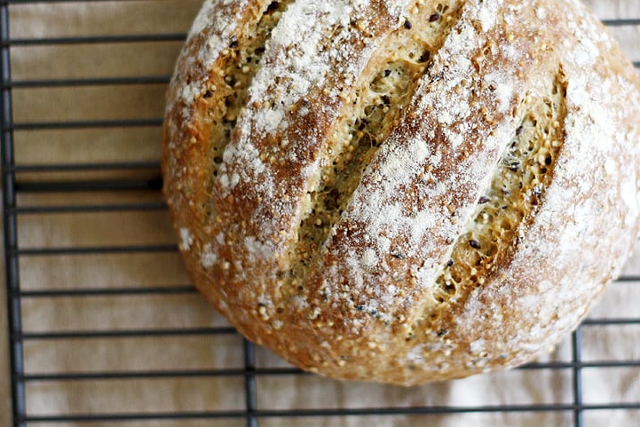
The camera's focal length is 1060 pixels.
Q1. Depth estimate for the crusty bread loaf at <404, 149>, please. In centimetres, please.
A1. 45.8

